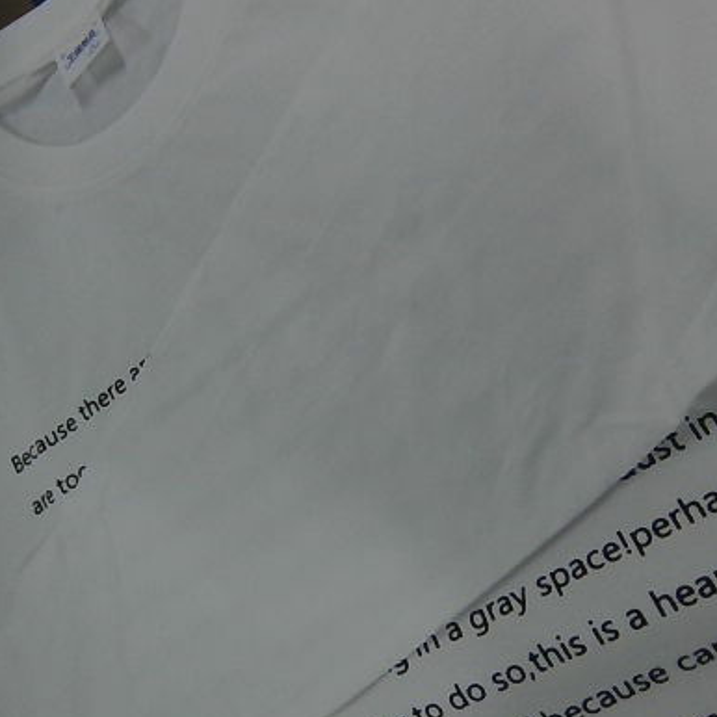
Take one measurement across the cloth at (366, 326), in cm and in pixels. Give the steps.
True size ≈ 18.5 cm
Edge pixels: (244, 184), (548, 537)
Size in pixels = sqrt((548 - 244)^2 + (537 - 184)^2) = 466 px
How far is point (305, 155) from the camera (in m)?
0.347
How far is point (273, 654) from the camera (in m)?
0.353
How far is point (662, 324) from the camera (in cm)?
28.4
